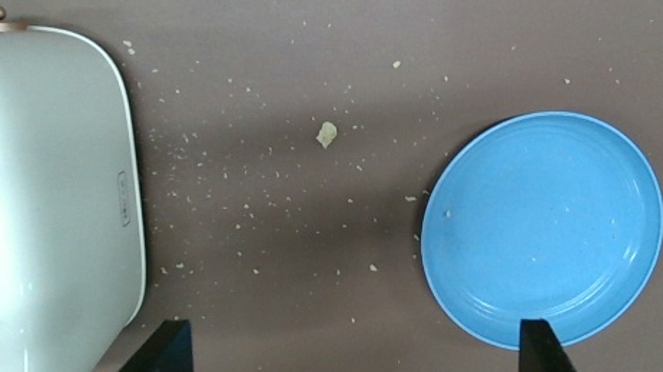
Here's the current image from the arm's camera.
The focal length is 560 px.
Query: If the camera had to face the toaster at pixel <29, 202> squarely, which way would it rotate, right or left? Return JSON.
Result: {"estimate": "left"}
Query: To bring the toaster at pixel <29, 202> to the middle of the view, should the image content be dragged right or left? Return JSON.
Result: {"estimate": "right"}
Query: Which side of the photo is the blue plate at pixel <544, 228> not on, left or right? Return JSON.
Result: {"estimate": "left"}
